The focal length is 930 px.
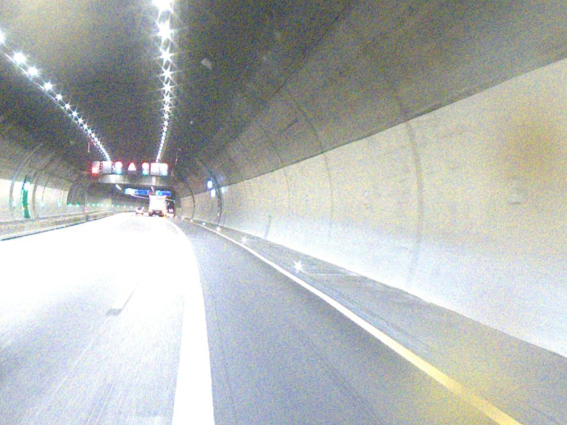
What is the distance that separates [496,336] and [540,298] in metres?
0.81

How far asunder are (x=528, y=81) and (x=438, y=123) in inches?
163

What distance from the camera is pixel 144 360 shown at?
904cm

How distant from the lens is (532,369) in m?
8.47

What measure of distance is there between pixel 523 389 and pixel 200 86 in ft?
115

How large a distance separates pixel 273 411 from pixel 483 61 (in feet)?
22.1

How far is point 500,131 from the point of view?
12.4m

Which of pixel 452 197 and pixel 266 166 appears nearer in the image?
pixel 452 197

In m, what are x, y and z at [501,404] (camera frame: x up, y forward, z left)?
(-1.42, 7.28, -1.68)

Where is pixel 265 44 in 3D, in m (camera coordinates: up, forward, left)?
(4.28, 24.70, 0.49)

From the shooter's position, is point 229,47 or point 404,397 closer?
point 404,397

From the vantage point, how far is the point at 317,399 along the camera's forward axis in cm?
737

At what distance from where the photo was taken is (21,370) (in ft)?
26.9

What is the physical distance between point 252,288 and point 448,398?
32.3 feet

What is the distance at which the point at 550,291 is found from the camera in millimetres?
10662

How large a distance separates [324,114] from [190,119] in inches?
1184

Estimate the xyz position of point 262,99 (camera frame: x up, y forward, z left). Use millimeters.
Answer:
(3734, 32116, 729)

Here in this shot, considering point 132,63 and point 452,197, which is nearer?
point 452,197

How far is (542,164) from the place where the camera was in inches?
437

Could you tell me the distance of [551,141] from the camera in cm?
1076

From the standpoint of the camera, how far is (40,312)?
508 inches

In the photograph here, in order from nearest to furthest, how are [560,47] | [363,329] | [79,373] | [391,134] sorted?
[79,373] < [560,47] < [363,329] < [391,134]

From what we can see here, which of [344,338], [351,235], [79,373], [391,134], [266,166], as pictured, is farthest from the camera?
[266,166]
